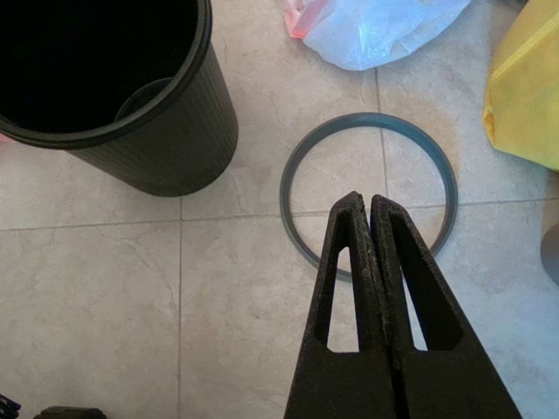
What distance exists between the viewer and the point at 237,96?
2.410 ft

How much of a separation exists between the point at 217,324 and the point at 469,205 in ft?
1.316

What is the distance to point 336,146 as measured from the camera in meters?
0.692

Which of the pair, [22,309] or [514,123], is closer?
[514,123]

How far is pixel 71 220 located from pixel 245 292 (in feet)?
0.944

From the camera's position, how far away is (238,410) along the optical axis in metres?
0.619

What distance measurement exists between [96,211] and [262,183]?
9.95 inches

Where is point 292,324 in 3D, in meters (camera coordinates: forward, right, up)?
(0.637, 0.019, -0.161)

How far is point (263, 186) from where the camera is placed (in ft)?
2.280

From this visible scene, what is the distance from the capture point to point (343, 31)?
630mm

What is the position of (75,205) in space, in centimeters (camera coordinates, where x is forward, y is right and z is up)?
(72.7, -30.4, 0.5)

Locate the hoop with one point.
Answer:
(368, 190)

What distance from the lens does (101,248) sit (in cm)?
70.4

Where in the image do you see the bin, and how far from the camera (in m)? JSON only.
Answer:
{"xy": [86, 76], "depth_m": 0.663}

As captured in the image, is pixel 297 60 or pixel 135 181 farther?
pixel 297 60

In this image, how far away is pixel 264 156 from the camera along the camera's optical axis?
2.311 ft

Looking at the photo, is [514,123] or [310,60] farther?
[310,60]

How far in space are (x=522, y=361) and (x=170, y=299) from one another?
0.500 meters

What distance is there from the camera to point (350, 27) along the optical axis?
62.0 centimetres
